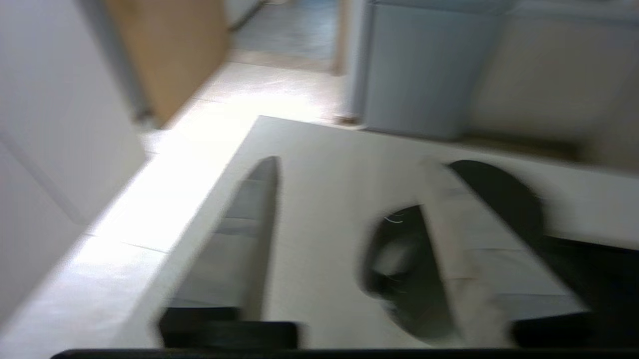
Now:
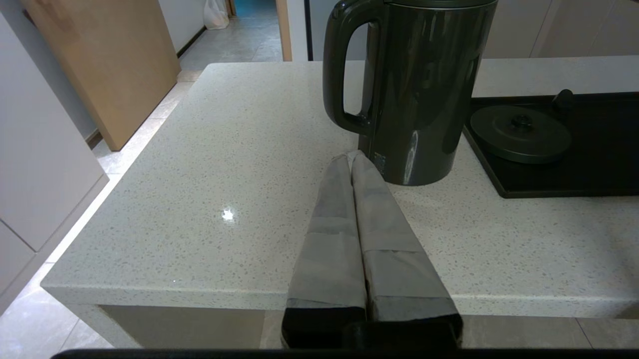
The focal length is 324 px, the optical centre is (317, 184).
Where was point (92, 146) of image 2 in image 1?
[135, 124]
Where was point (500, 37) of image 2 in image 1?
[570, 79]
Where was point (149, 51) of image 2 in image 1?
[203, 29]
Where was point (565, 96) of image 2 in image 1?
[610, 253]
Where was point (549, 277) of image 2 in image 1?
out of view
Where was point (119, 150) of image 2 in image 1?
[161, 129]
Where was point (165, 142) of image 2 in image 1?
[204, 218]
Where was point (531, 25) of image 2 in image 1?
[609, 73]
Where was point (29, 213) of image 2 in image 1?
[77, 189]
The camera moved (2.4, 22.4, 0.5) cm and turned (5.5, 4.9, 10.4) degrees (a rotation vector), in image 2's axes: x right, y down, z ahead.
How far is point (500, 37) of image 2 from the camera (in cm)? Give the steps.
In image 1: (570, 79)
Lens distortion: small
Without the rotation = (570, 79) rotated by (-5.5, -4.9, -10.4) degrees = (504, 80)
Shift in y = 80 - 37 = 43 px
Pixels from centre = 80 - 184 = -104 px
Depth = (focal length · move down - pixels from centre · move ahead) / shift = (324 · 22.4 - (-104) · 0.5) / 43 = (7257.6 - (-52)) / 43 = 7309.6 / 43 = 170.0 cm
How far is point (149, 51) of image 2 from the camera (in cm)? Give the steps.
In image 1: (203, 29)
Lens distortion: small
Without the rotation = (203, 29) rotated by (-5.5, -4.9, -10.4) degrees = (152, 86)
Shift in y = 86 - 51 = 35 px
Pixels from centre = 86 - 184 = -98 px
Depth = (focal length · move down - pixels from centre · move ahead) / shift = (324 · 22.4 - (-98) · 0.5) / 35 = (7257.6 - (-49)) / 35 = 7306.6 / 35 = 208.8 cm
